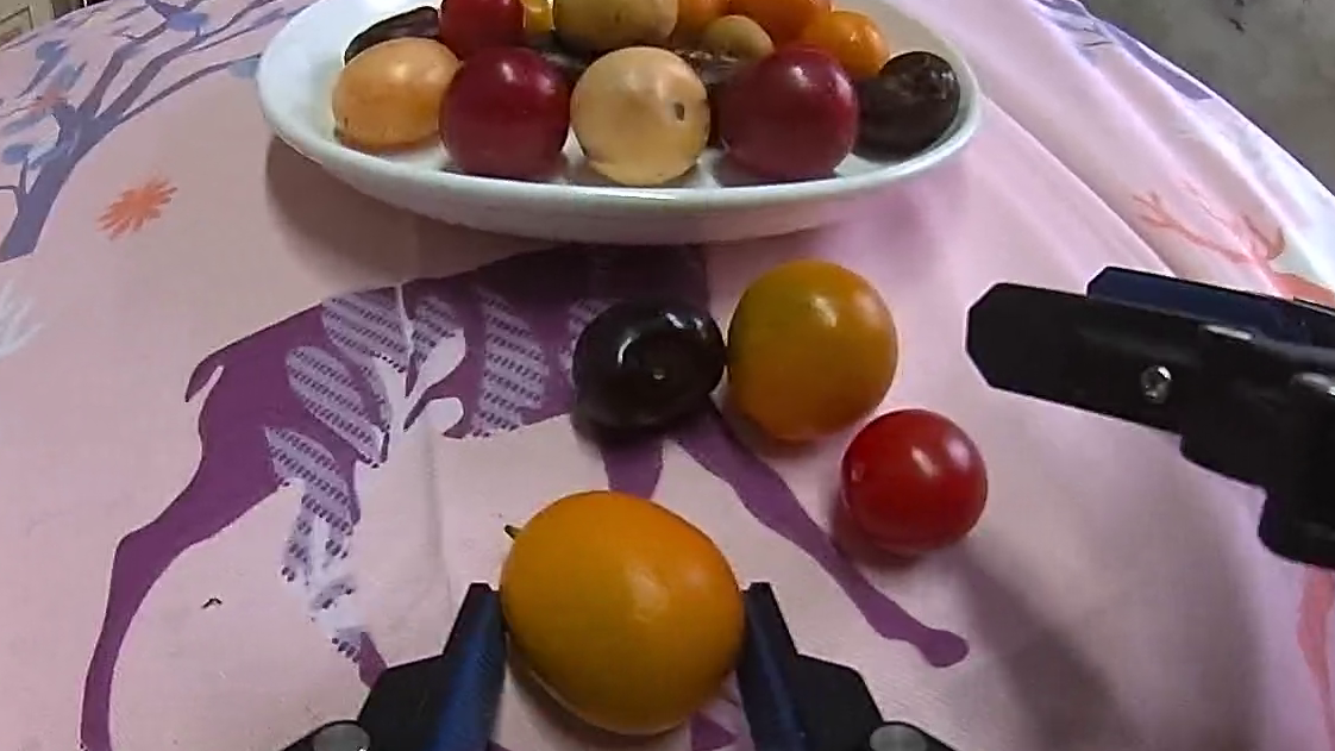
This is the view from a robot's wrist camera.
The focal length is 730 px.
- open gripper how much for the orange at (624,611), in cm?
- The orange at (624,611): about 4.0 cm.
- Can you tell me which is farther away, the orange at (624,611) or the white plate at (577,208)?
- The farther one is the white plate.
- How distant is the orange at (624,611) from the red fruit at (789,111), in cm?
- The distance is about 14.4 cm.
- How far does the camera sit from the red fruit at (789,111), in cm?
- Approximately 18.2 cm.
